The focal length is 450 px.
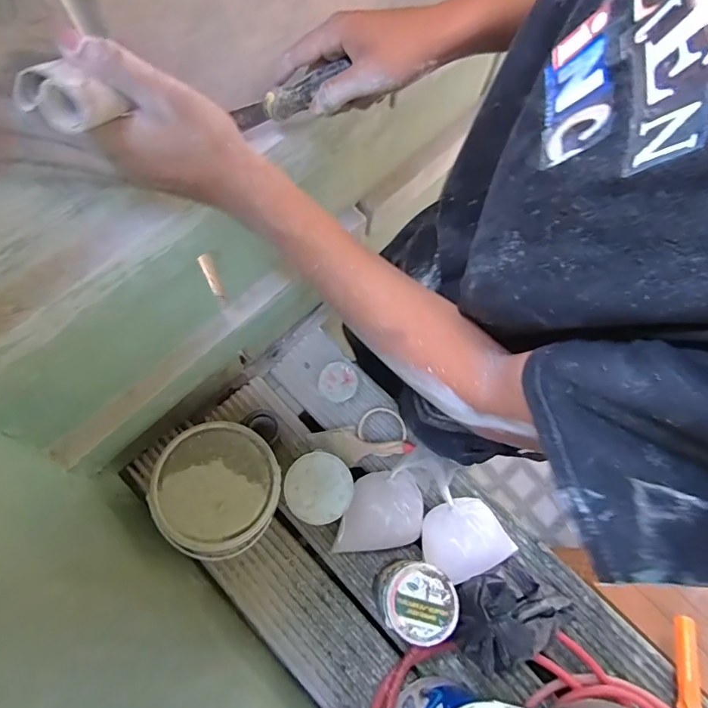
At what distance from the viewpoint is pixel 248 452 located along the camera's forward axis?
2.232 feet

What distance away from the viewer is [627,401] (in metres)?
0.217

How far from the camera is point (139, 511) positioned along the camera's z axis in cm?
72.1

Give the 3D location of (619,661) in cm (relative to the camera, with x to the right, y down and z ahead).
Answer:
(45.6, 53.2, 81.7)

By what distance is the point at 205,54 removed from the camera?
36.0 centimetres

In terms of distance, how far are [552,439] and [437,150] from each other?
0.697 m

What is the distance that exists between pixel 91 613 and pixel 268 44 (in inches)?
21.37

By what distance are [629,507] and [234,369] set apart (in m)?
0.774

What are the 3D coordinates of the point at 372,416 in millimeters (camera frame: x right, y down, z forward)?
(35, 128, 931)

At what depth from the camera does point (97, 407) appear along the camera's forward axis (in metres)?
0.598

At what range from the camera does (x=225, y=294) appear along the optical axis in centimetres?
67.5

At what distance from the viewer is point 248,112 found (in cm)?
39.4

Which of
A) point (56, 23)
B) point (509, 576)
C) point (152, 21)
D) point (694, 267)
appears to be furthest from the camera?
point (509, 576)

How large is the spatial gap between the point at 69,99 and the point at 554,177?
0.867ft

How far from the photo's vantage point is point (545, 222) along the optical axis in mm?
248

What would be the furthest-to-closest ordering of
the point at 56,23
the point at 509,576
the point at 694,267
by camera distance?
1. the point at 509,576
2. the point at 56,23
3. the point at 694,267

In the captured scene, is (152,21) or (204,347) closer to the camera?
(152,21)

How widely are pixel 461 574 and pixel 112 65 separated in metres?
0.847

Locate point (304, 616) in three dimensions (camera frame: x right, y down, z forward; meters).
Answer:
(-0.088, 0.452, 0.778)

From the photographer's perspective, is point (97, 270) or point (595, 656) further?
point (595, 656)

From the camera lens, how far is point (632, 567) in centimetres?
23.9

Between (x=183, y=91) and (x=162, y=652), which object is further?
(x=162, y=652)

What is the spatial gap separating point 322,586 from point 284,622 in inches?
3.34
